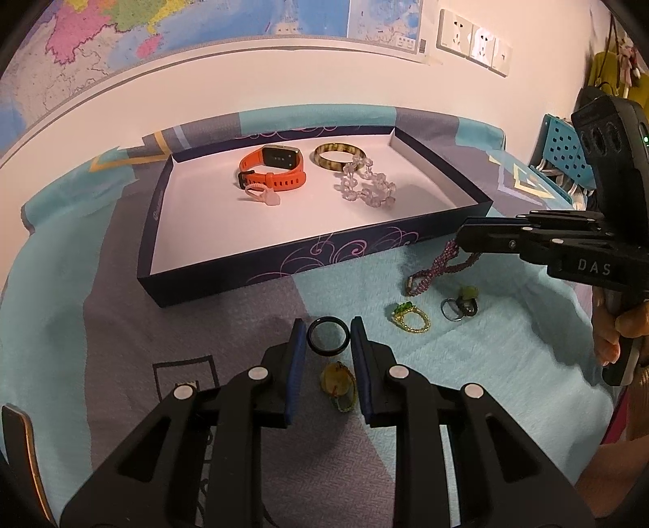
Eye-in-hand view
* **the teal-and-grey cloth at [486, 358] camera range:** 13.1 cm
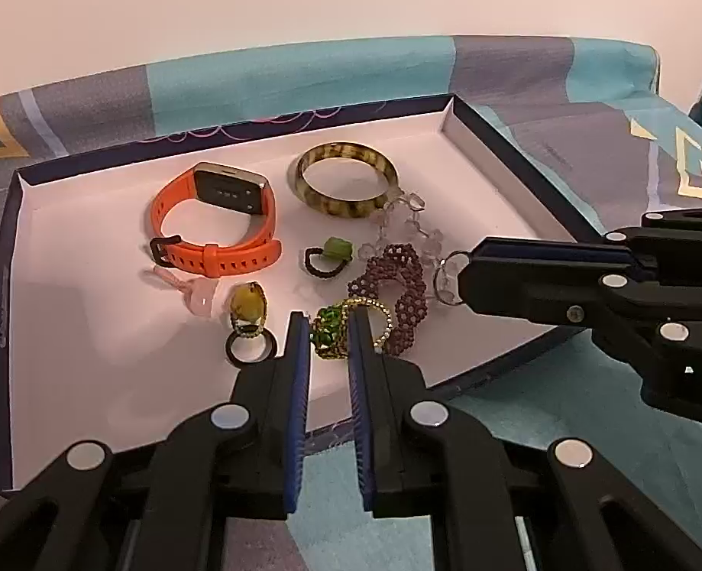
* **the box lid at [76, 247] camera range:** 22.1 cm
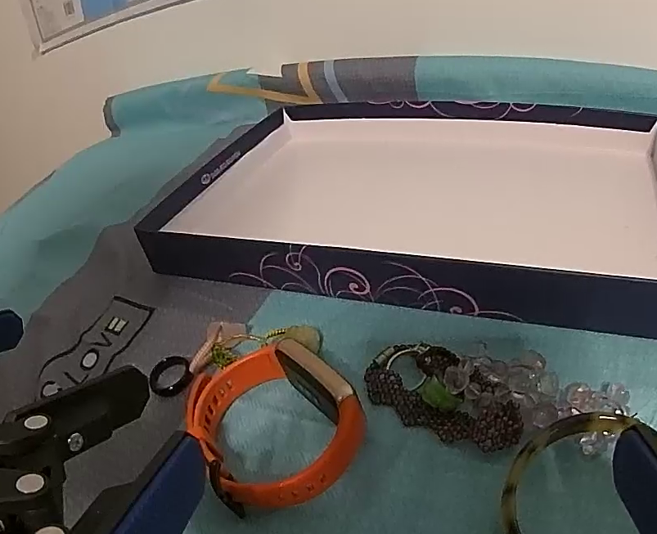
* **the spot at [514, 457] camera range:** 15.4 cm
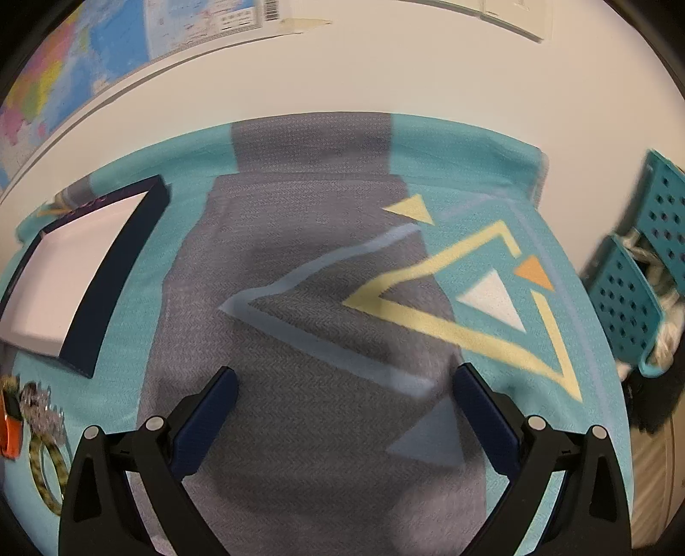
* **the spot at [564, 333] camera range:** 11.7 cm
